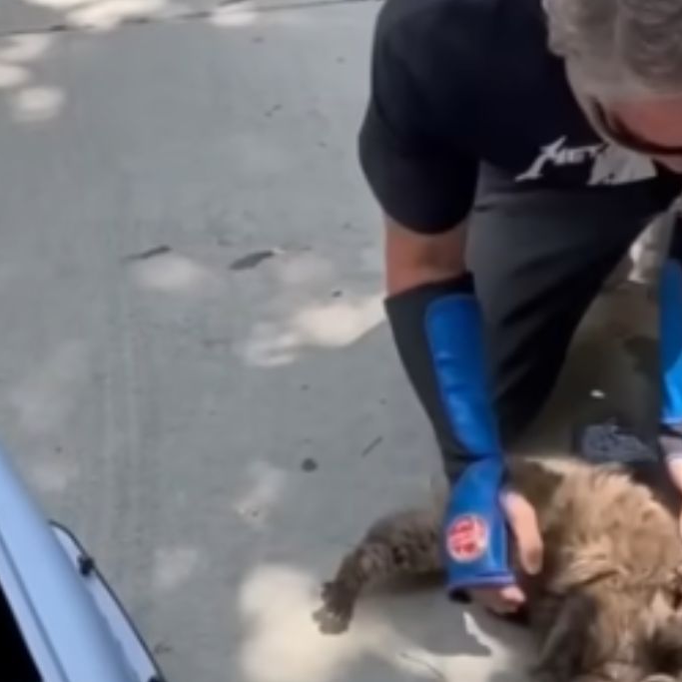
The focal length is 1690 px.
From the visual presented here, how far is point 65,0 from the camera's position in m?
4.20

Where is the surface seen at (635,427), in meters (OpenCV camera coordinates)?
(0.44, 0.13, 2.54)

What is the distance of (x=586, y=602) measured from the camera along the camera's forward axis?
209 centimetres

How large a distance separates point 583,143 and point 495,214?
34 cm

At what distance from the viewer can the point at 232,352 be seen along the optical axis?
2.82 meters

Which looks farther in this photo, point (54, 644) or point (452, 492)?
point (452, 492)

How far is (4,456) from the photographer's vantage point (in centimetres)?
200

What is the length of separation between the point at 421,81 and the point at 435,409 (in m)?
0.43

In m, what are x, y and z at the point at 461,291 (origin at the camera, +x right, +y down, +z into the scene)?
(0.16, -0.07, 2.23)

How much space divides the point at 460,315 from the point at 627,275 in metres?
0.74

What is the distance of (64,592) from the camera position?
178cm

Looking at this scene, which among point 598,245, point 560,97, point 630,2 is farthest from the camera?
point 598,245

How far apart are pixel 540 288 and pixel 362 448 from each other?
36 cm

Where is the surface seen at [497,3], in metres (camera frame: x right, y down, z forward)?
(0.19, -0.40, 2.02)

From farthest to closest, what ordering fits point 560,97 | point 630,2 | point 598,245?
point 598,245
point 560,97
point 630,2

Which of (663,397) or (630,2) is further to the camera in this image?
(663,397)

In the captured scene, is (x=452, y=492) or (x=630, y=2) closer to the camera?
(x=630, y=2)

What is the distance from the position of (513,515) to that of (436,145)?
1.57ft

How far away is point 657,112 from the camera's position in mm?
1667

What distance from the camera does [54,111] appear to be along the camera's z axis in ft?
12.0

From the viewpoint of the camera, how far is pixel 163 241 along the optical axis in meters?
3.14

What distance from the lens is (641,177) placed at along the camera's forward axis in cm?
240

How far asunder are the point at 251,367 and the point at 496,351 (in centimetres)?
46
